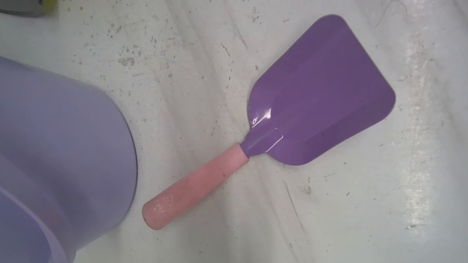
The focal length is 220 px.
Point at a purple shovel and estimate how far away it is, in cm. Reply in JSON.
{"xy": [323, 93], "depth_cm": 15.5}
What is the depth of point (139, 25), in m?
0.202
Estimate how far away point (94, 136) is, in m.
0.173
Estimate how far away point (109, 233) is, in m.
0.244
